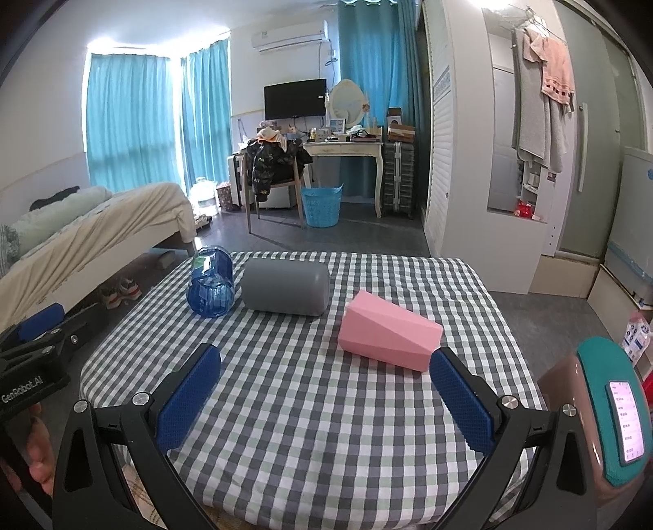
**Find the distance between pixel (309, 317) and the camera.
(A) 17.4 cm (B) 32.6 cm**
(B)

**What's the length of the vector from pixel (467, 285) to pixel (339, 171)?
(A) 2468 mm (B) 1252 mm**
(A)

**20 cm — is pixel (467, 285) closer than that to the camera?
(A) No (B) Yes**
(A)

